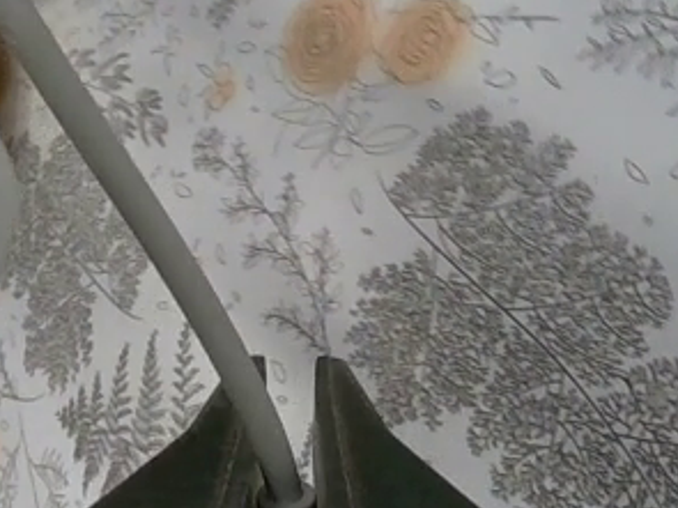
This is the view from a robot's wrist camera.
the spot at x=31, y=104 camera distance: 17 inches
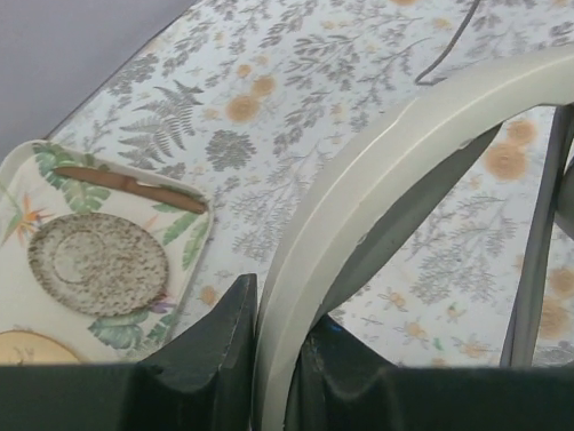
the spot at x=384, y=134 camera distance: 4 inches
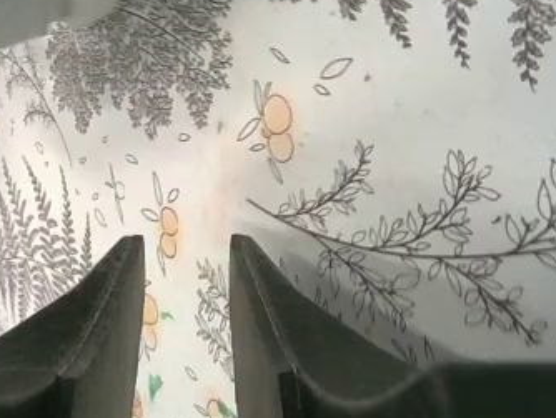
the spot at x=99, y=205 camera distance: 9 inches
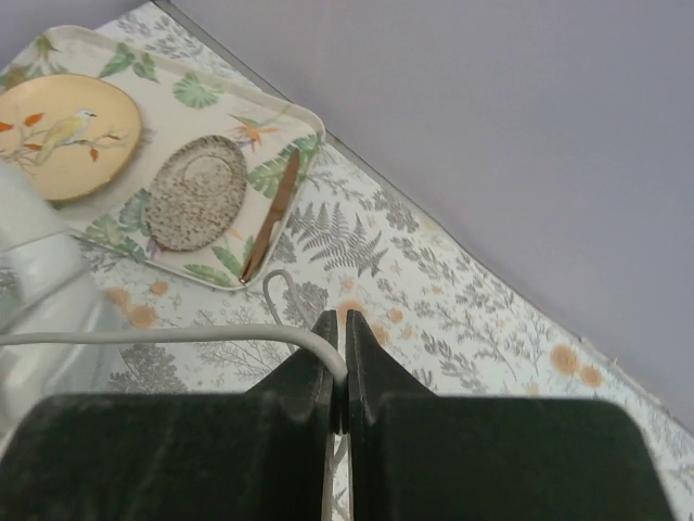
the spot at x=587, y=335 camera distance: 23 inches
